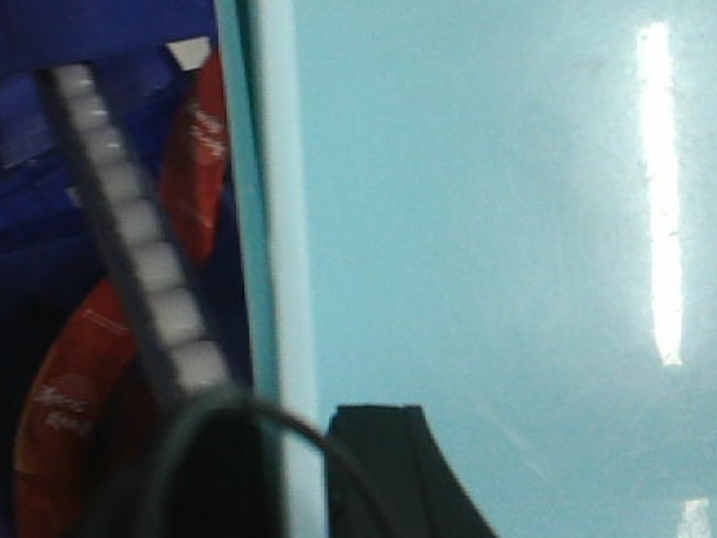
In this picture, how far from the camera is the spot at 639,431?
19.9 cm
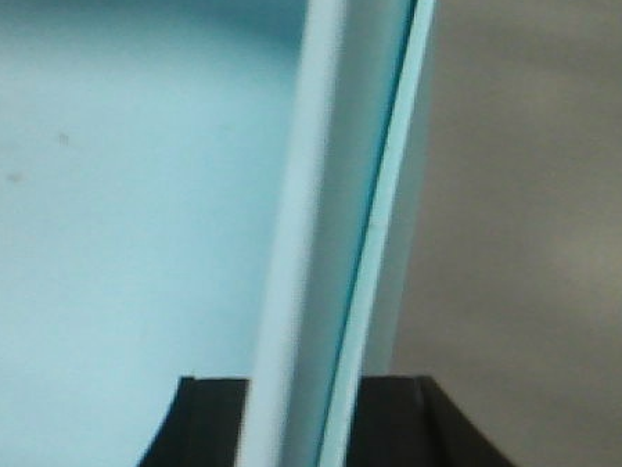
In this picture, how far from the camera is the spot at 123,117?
20.7 cm
